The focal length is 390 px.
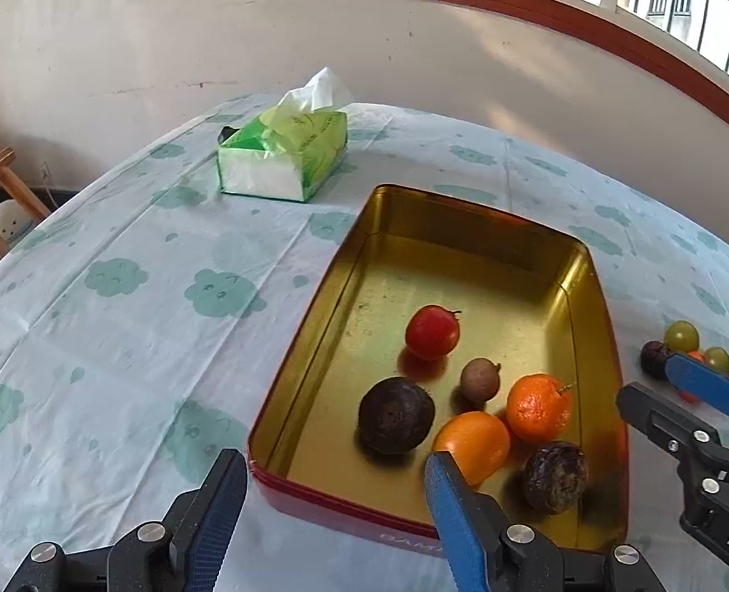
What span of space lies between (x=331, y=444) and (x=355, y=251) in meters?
0.135

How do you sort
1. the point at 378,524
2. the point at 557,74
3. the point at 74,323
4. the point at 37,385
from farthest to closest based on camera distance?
the point at 557,74
the point at 74,323
the point at 37,385
the point at 378,524

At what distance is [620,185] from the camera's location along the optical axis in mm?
525

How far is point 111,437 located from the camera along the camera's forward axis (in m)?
0.177

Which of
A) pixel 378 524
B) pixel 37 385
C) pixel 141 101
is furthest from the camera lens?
pixel 141 101

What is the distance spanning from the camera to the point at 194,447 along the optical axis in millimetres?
181

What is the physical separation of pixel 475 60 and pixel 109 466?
0.861 meters

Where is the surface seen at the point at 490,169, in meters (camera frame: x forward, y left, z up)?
(0.459, -0.162, 0.166)

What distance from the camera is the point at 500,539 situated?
0.068m

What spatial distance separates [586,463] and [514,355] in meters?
0.094

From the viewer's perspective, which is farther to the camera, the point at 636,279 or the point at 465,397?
the point at 636,279

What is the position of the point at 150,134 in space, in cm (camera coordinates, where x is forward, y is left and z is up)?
(104.5, 67.5, 55.9)

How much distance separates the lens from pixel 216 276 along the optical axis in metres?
0.277

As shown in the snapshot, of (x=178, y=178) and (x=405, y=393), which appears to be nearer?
(x=405, y=393)

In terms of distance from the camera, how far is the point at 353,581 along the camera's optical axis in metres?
0.141

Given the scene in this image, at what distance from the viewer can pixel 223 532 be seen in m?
0.078

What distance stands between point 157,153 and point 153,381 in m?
0.380

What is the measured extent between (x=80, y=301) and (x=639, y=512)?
0.434m

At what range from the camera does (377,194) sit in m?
0.290

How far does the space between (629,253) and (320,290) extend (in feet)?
1.240

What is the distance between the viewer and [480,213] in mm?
287

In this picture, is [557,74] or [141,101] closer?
[557,74]

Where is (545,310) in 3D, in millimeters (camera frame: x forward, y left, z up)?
(281, -143, -7)
